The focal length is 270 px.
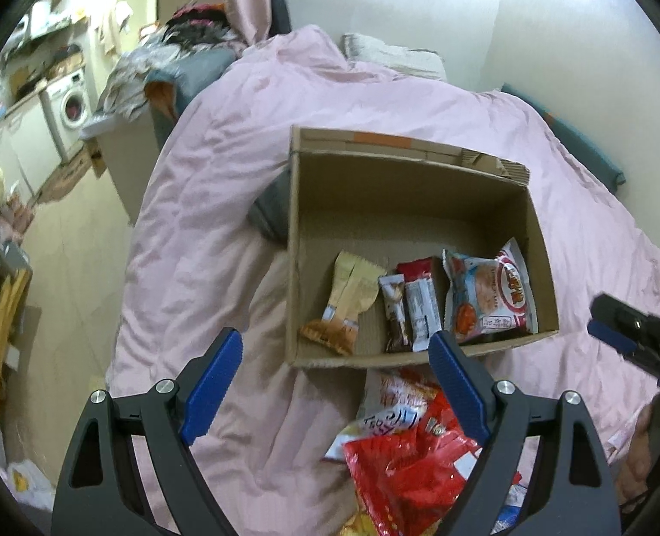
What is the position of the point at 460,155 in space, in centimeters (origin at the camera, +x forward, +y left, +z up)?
(39.7, -23.0, 19.7)

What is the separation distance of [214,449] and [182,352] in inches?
3.93

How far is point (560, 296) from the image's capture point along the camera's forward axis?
1.050ft

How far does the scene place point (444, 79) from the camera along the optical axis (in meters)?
1.139

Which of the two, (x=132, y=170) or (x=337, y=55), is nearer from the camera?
(x=132, y=170)

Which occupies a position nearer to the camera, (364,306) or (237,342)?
(237,342)

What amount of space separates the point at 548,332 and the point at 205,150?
53.8 centimetres

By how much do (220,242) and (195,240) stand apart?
37 mm

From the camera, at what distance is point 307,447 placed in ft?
0.646

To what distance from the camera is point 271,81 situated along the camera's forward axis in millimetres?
545

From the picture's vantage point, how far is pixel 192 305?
0.877 feet

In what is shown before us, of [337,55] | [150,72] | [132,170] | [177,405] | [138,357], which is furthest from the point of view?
[337,55]

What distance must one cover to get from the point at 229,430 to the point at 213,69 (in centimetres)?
64.7

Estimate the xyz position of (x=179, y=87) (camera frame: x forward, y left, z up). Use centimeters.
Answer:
(31.1, 25.2, 29.6)

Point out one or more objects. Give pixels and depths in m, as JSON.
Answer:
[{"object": "cardboard box", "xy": [419, 187], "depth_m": 0.272}, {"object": "larger bun packet", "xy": [490, 293], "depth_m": 0.261}, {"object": "pink duvet", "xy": [195, 209], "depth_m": 0.338}, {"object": "tan wafer packet", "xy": [346, 303], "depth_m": 0.264}]

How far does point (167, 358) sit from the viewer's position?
216mm

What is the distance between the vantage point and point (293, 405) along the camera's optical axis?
21.9cm

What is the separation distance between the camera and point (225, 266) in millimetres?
302
